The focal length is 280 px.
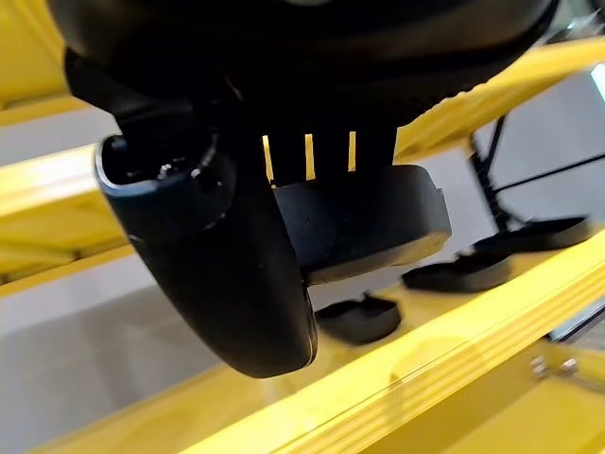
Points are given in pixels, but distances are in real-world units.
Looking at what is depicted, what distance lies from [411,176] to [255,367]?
7.7 cm

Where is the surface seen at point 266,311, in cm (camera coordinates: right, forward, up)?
(-0.9, 7.1, -1.9)

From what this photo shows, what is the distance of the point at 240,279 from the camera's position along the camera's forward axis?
0.217 ft

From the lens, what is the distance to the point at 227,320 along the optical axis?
71 millimetres

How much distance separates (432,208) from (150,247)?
0.08m

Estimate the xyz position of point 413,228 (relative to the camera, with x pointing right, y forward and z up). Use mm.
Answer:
(35, 88, 2)

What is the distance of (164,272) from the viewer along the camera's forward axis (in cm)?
6.5

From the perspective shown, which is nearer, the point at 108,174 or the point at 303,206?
the point at 108,174

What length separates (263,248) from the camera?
6.6 cm

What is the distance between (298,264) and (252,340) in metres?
0.02

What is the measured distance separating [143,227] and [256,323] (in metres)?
0.04

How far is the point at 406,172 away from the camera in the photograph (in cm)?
9.4

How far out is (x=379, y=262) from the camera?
88 mm

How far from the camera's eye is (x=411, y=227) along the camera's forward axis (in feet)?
0.29

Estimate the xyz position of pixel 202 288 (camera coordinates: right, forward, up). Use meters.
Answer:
(-0.023, 0.066, -0.012)

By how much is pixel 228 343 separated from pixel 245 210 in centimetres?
3.7

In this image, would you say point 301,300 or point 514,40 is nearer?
point 514,40

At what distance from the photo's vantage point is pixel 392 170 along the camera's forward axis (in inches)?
3.65

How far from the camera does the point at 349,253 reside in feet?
0.27

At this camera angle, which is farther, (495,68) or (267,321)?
(267,321)

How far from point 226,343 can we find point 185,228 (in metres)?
0.04
